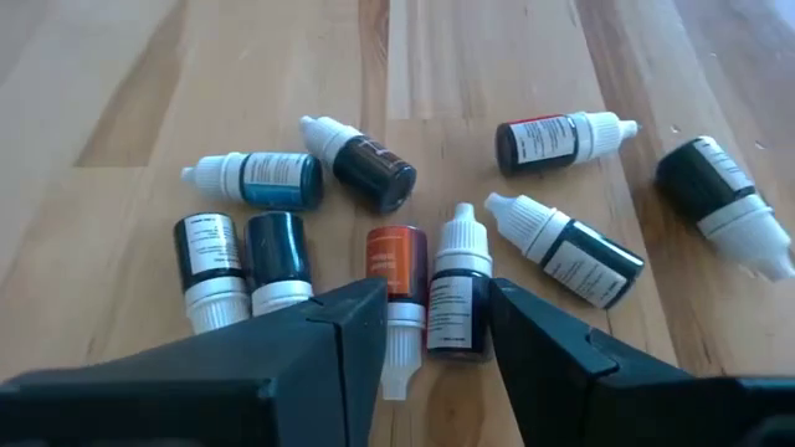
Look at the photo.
Is the small bottle @ <580, 258> less or more of a hazard to an arm working on the right side of the view than to one on the left?
[A] less [B] more
B
To push the small bottle @ <580, 258> away from the gripper, which side of it should your hand go on, right or left, as seen from the camera?
[A] left [B] right
A
